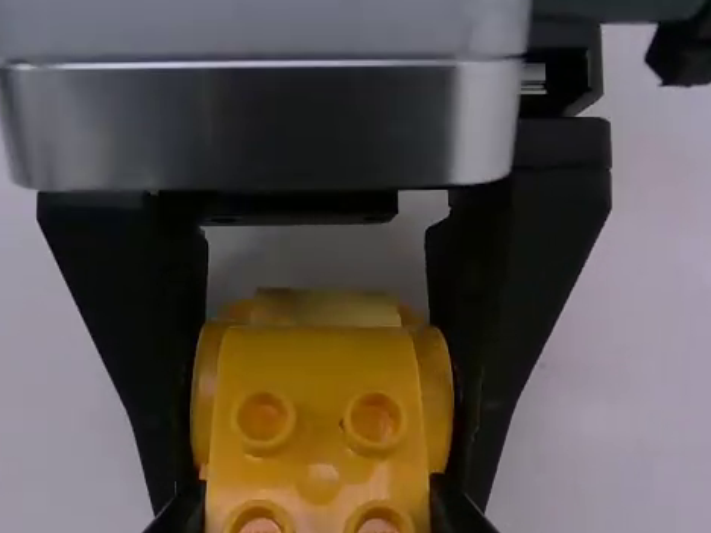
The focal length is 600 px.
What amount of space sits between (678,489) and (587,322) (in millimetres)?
48

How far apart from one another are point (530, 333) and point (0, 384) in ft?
0.441

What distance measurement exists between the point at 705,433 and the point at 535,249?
0.089 meters

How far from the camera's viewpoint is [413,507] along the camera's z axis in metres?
0.085

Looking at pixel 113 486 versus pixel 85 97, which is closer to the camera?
pixel 85 97

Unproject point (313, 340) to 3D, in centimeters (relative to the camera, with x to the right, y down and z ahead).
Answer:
(-0.7, 1.3, 10.0)

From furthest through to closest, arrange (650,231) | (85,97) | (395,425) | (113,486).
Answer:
(650,231) > (113,486) > (395,425) > (85,97)

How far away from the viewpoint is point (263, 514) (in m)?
0.081

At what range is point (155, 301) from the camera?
106mm

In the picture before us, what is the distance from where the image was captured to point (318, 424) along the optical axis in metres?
0.091

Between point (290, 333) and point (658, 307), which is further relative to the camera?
point (658, 307)

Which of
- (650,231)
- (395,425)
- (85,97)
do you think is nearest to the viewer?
(85,97)

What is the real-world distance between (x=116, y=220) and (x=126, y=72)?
0.038m

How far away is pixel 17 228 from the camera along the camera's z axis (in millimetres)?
181

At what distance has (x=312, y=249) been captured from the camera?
0.182 meters

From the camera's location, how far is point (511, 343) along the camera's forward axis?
0.359 feet

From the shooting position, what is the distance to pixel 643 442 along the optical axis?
0.500ft

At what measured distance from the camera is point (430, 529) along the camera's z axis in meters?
0.084

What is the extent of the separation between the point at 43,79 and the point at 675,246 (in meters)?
0.183

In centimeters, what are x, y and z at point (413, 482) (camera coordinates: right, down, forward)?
(0.9, 3.2, 8.7)

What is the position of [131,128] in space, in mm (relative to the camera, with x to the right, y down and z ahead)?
(-27, -17, 70)

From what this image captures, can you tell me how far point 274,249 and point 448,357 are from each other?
0.277 ft
